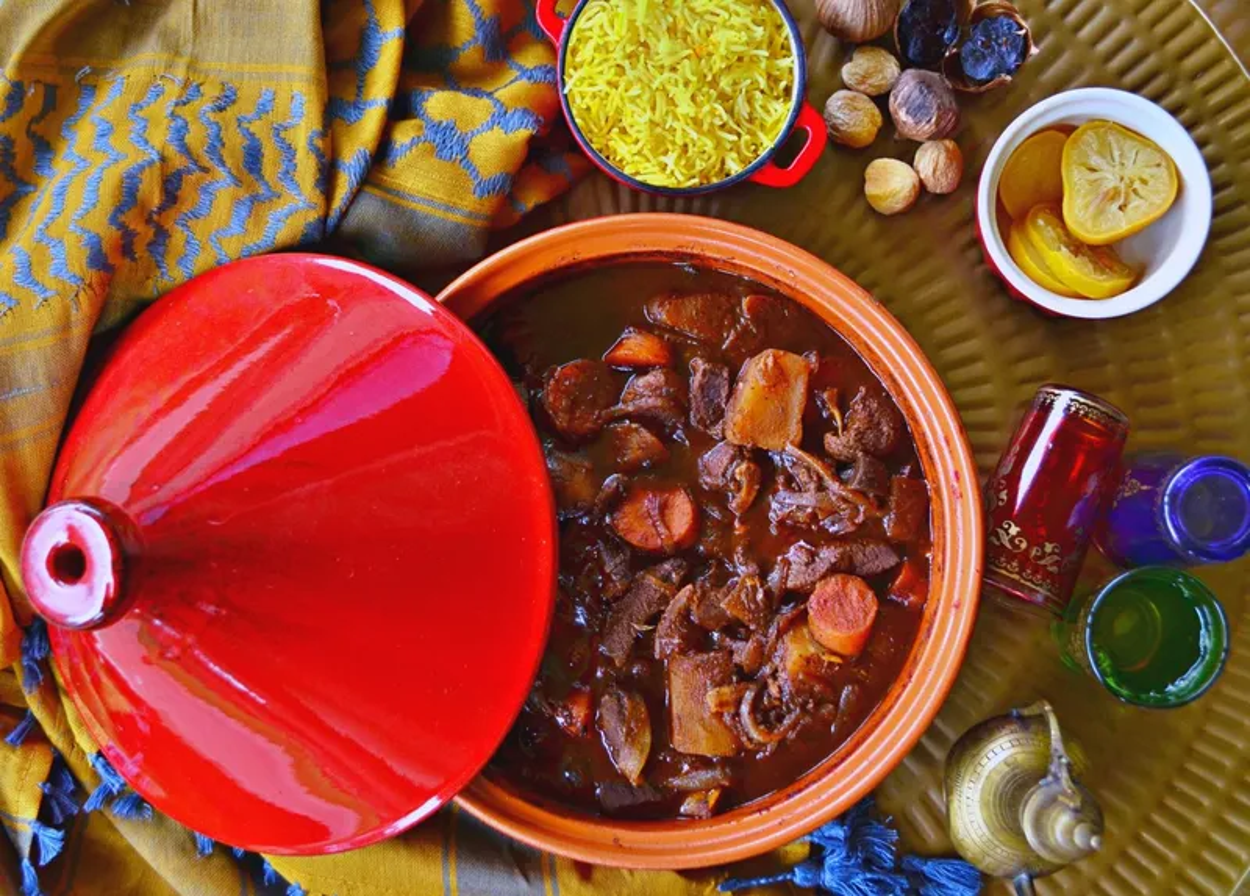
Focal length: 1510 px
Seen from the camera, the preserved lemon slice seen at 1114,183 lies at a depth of 65.2 cm.
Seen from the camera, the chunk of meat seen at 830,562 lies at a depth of 64.3 cm.
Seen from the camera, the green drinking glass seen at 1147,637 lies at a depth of 66.2 cm.
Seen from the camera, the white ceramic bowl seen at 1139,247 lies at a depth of 67.4 cm.
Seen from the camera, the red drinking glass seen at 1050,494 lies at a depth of 65.3 cm.
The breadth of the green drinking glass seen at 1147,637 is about 6.1 cm.
